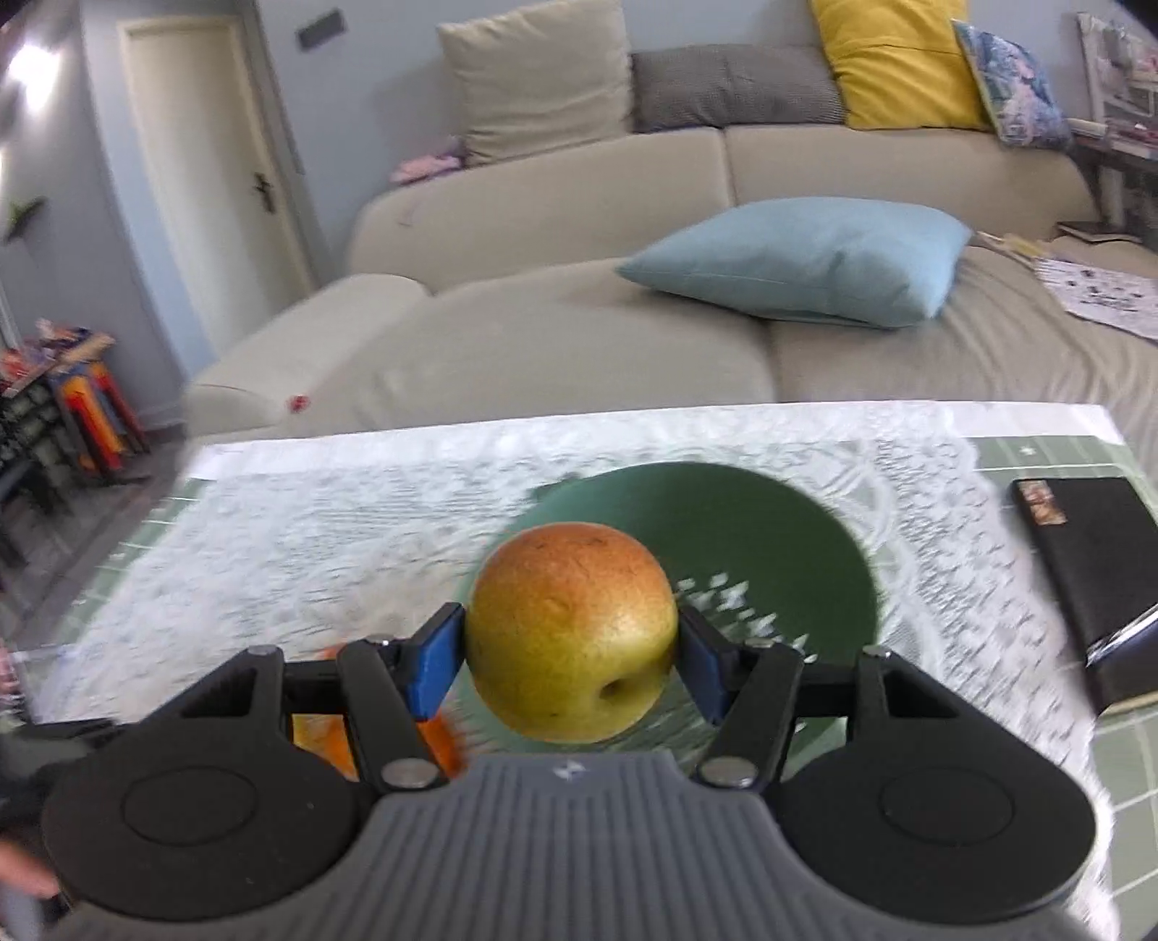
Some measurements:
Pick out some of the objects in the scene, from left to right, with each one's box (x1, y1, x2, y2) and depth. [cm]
1. white door: [122, 17, 311, 355], 199.3 cm
2. beige sofa: [185, 126, 1158, 476], 97.9 cm
3. beige pillow: [438, 0, 632, 165], 100.5 cm
4. green bowl: [451, 463, 877, 767], 29.1 cm
5. light blue pillow: [617, 197, 971, 328], 50.6 cm
6. gray pillow: [633, 45, 845, 133], 93.0 cm

